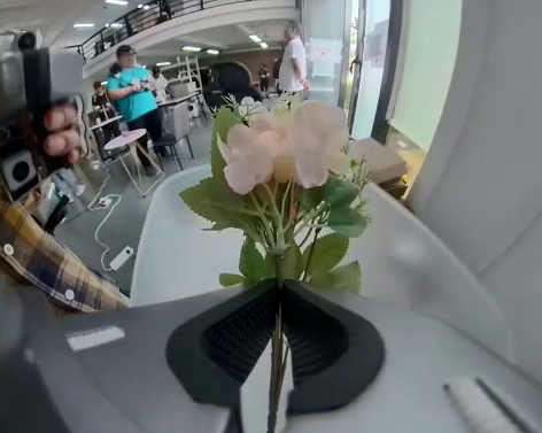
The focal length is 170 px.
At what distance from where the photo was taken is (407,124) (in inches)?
35.55

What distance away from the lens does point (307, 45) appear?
1.786 m

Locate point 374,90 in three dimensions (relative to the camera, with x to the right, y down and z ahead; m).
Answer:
(0.972, -1.167, 1.212)

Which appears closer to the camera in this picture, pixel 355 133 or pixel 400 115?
pixel 400 115

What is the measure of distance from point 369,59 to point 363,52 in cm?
18.4

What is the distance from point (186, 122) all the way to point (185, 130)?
100 millimetres

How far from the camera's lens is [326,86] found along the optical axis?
2.198 m

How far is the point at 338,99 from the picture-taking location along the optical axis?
7.542ft

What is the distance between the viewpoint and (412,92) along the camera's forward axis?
0.756 metres

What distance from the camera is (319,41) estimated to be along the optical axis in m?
1.717

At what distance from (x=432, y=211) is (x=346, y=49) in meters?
2.709

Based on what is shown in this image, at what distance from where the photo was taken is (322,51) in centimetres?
181.4

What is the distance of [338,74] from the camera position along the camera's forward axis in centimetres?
201.4

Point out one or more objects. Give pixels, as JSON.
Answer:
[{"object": "blooms", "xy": [278, 149]}]

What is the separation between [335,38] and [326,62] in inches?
15.53

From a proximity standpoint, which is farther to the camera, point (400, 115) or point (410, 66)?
point (400, 115)

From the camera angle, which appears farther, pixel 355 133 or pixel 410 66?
pixel 355 133

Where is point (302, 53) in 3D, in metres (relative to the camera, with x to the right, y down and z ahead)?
(0.329, -1.792, 1.418)
